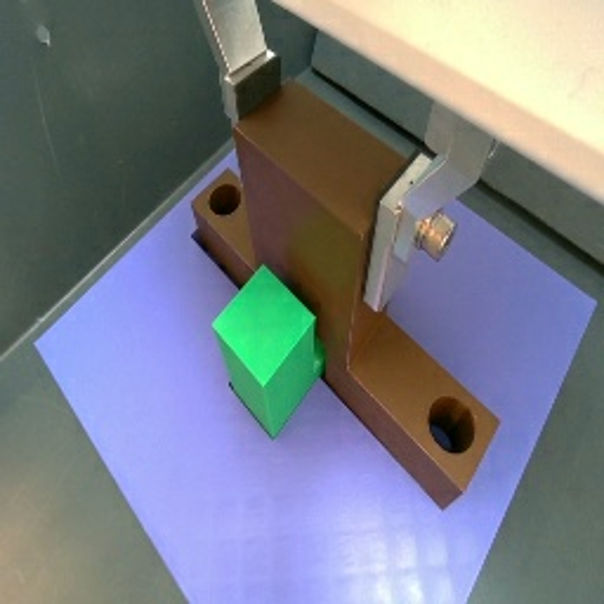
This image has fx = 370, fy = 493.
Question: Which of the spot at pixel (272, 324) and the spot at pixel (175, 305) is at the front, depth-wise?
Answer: Closer: the spot at pixel (272, 324)

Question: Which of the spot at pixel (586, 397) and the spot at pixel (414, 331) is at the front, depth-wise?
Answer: Closer: the spot at pixel (414, 331)

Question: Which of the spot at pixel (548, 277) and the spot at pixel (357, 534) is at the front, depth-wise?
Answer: Closer: the spot at pixel (357, 534)

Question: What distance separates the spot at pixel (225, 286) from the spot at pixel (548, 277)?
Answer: Roughly 19.2 cm in a straight line.

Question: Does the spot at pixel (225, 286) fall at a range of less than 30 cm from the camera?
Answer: yes

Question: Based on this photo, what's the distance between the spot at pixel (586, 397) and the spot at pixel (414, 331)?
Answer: ~13.9 cm

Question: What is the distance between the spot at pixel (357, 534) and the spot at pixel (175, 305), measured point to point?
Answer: 13.4 cm or so.

